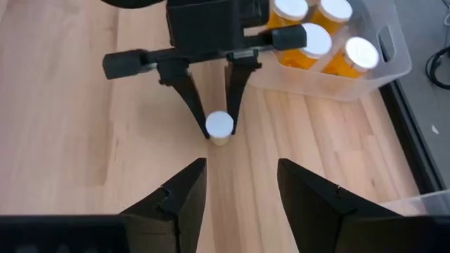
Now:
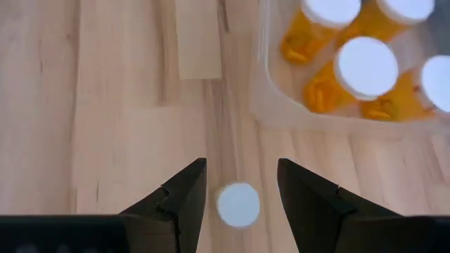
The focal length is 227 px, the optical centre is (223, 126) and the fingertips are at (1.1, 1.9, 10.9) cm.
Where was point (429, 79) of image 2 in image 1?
[350, 48]
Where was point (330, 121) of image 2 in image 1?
[295, 75]
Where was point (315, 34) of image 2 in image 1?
[282, 24]
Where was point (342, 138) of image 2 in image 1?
[300, 97]
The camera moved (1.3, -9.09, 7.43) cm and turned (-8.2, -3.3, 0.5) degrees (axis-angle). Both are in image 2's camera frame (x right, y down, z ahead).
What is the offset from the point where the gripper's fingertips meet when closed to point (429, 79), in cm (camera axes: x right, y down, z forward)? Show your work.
Match in image 1: (350, 48)
Lens distortion: small
Corrected for the turn = (350, 48) rotated by (8.2, 3.3, -0.5) degrees = (376, 4)
Disparity in y = 4 − 79 = -75 px
Pixels from centre = 4 − 126 = -122 px
Depth = (focal length × move down − pixels from centre × move ahead) ÷ disparity = (227 × (-9.09) − (-122) × 7.43) ÷ (-75) = (-2063.43 − (-906.46)) ÷ (-75) = -1156.97 ÷ (-75) = 15.4 cm
Right of the camera ≈ 14.2 cm
Down from the camera ≈ -3.2 cm
From the fingertips = (right, down, depth) − fingertips = (14.2, -3.2, 15.4) − (1.1, 1.9, 10.9) = (13.1, -5.1, 4.5) cm
Would closing now pinch that exact spot? no
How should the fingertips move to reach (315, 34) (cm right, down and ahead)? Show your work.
Match in image 1: (282, 24)
Lens distortion: small
Corrected for the turn = (282, 24) rotated by (8.2, 3.3, -0.5) degrees = (301, -21)
Disparity in y = -21 − 34 = -55 px
Pixels from centre = -21 − 126 = -147 px
Depth = (focal length × move down − pixels from centre × move ahead) ÷ disparity = (227 × (-9.09) − (-147) × 7.43) ÷ (-55) = (-2063.43 − (-1092.21)) ÷ (-55) = -971.22 ÷ (-55) = 17.7 cm
Right of the camera = (x − centre x) × depth ÷ focal length = (315 − 223) × 17.7 ÷ 227 = 7.2 cm
Down from the camera = (y − centre y) × depth ÷ focal length = (34 − 126) × 17.7 ÷ 227 = -7.2 cm
From the fingertips = (right, down, depth) − fingertips = (7.2, -7.2, 17.7) − (1.1, 1.9, 10.9) = (6.1, -9.1, 6.8) cm
Would closing now pinch that exact spot? no
